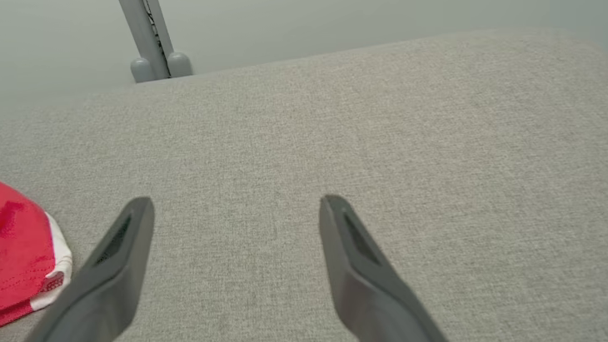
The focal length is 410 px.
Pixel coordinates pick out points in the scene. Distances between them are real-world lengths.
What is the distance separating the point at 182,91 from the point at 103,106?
0.080m

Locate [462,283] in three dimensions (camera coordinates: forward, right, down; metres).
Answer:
(0.222, 0.078, 0.056)

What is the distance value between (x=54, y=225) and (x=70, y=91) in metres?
0.595

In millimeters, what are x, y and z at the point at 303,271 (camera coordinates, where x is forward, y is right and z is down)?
(226, -1, 55)

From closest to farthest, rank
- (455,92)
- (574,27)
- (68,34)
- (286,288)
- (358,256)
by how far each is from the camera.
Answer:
1. (358,256)
2. (286,288)
3. (455,92)
4. (68,34)
5. (574,27)

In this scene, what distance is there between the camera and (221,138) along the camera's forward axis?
315 mm

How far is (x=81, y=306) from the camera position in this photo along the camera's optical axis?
0.068m

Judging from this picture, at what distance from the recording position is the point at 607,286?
0.219m

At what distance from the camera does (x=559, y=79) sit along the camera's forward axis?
0.351m

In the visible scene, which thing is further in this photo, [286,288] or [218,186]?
[218,186]

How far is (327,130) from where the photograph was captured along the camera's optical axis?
12.42 inches

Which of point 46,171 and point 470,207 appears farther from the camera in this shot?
point 46,171

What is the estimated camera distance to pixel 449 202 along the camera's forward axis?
260mm

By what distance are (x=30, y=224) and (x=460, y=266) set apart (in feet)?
0.819

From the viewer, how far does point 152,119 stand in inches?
13.62

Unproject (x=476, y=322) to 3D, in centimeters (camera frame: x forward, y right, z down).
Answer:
(20.7, 7.9, 7.1)

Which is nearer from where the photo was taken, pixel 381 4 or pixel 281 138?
pixel 281 138

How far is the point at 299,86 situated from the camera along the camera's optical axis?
37.3 cm

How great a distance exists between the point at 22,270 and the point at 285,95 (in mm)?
242

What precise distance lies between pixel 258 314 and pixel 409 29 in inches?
25.56

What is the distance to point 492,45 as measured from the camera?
40.7cm

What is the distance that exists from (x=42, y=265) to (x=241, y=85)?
0.238 meters

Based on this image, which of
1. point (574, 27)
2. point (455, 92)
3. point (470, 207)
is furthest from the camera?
point (574, 27)
